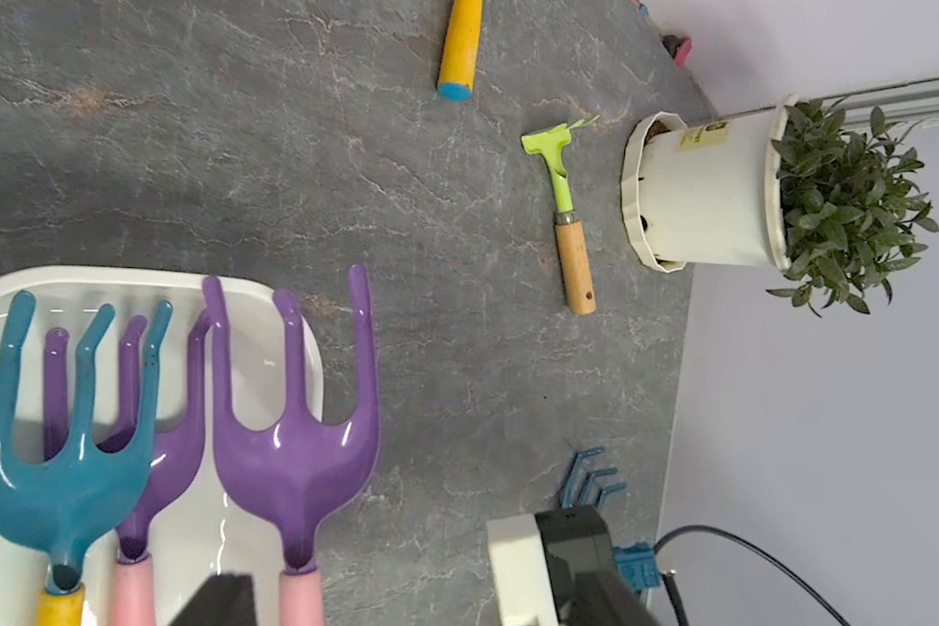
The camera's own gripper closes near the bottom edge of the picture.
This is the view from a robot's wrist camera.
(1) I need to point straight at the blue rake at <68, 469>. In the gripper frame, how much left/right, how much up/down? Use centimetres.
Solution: 14.3cm left, 10.2cm down.
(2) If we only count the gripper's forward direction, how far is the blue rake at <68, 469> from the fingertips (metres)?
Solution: 0.130m.
